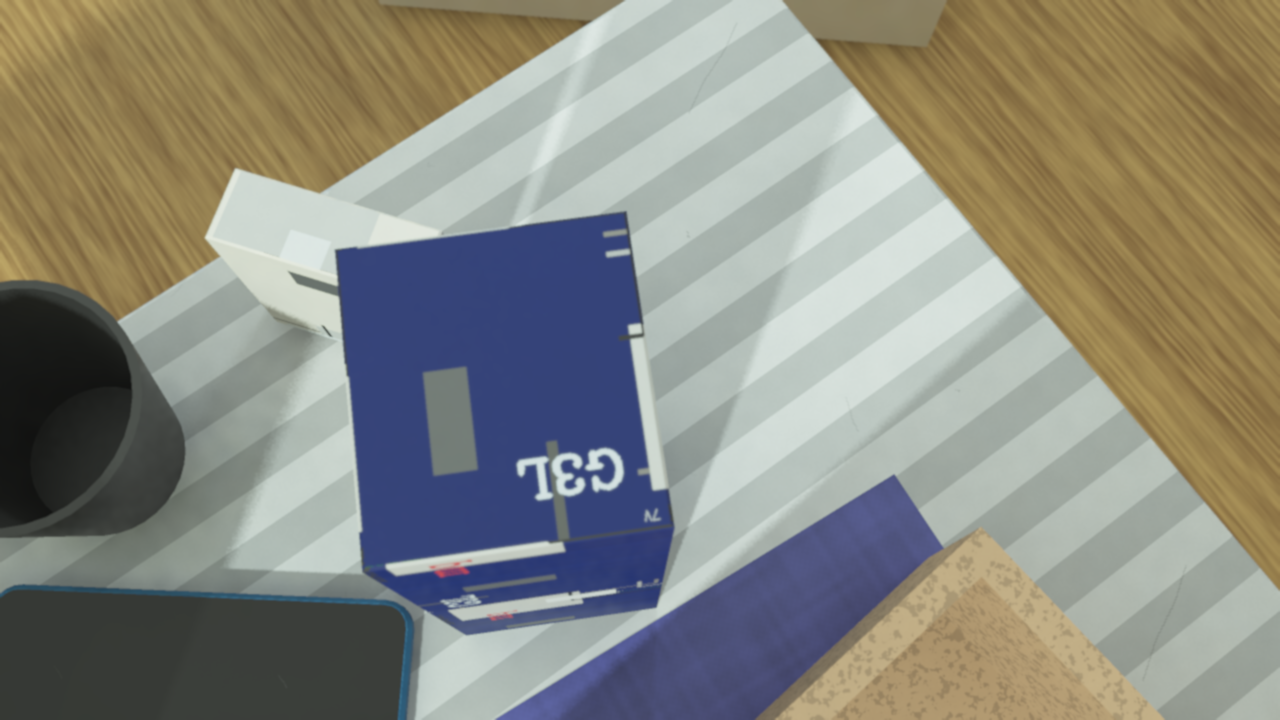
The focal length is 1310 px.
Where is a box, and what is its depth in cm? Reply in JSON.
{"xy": [505, 423], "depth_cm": 29.4}
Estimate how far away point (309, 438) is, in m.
0.49
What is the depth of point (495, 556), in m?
0.29
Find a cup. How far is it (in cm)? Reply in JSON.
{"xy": [78, 419], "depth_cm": 48.7}
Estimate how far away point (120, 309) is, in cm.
136.1
